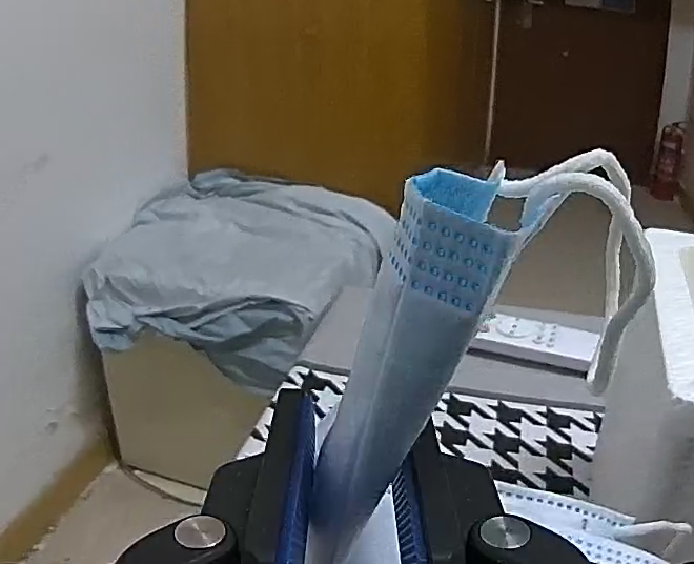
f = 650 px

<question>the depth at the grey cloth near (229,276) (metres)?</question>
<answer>Roughly 1.194 metres from the viewpoint.</answer>
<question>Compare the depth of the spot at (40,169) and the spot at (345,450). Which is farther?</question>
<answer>The spot at (40,169) is the farther one.</answer>
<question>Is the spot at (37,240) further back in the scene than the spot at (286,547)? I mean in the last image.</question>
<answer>yep</answer>
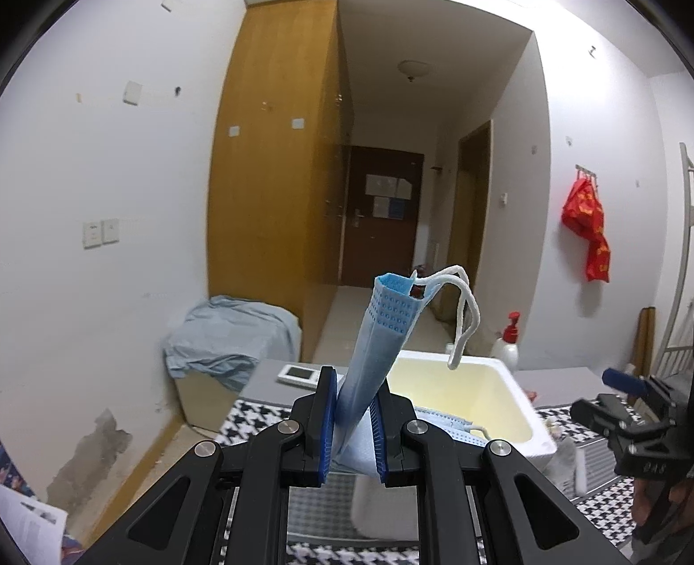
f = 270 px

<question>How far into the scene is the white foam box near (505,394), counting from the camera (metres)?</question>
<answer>Approximately 0.250 metres.</answer>
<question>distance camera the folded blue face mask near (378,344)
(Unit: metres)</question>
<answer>Estimated at 0.084 metres.</answer>
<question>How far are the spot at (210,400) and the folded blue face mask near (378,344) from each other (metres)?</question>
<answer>~1.246 metres</answer>
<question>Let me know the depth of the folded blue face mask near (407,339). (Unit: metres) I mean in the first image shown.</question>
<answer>Somewhere near 0.086 metres.</answer>
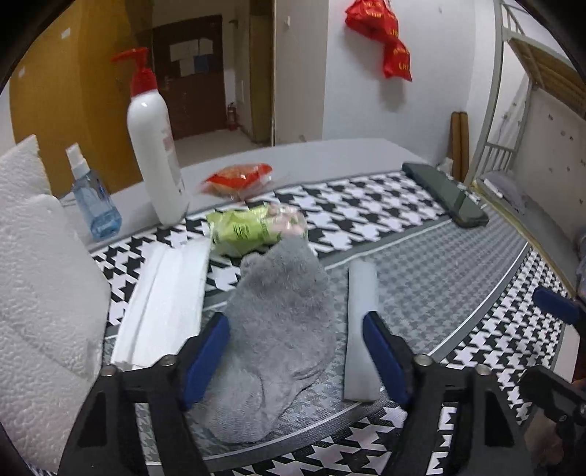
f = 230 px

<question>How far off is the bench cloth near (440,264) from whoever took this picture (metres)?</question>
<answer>0.188 metres from the camera.</answer>
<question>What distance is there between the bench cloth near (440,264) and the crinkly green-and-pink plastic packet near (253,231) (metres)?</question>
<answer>That's roughly 0.177 metres.</answer>
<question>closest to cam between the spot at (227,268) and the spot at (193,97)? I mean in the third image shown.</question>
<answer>The spot at (227,268), I think.</answer>
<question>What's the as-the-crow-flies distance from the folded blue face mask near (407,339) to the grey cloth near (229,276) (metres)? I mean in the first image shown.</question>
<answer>My estimate is 1.131 metres.</answer>
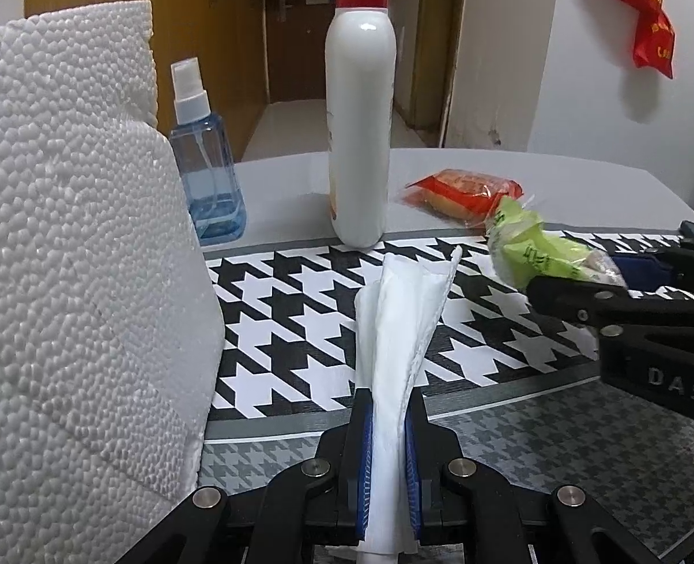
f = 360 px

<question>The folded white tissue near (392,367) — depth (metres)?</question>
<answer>About 0.116 metres from the camera.</answer>
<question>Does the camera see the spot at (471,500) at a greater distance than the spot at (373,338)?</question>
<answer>nope</answer>
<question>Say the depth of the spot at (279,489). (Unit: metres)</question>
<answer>The depth is 0.068 metres.</answer>
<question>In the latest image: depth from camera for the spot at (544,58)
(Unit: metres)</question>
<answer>0.884 metres.</answer>
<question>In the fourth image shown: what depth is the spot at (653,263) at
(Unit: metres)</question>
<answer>Estimated at 0.122 metres.</answer>
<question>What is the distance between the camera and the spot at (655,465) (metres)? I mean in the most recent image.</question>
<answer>The spot at (655,465) sits about 0.105 metres away.</answer>
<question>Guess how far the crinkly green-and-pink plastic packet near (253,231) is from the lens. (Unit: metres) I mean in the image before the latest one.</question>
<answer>The camera is 0.172 metres from the crinkly green-and-pink plastic packet near (253,231).</answer>
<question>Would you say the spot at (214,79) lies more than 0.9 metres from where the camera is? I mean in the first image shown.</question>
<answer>yep</answer>
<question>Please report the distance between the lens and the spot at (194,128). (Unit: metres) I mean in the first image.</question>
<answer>It's roughly 1.570 metres from the lens.</answer>
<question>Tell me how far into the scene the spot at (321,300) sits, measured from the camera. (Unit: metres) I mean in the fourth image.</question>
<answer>Depth: 0.195 metres.</answer>
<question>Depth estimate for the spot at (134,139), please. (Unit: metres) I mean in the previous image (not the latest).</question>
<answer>Close to 0.148 metres.</answer>
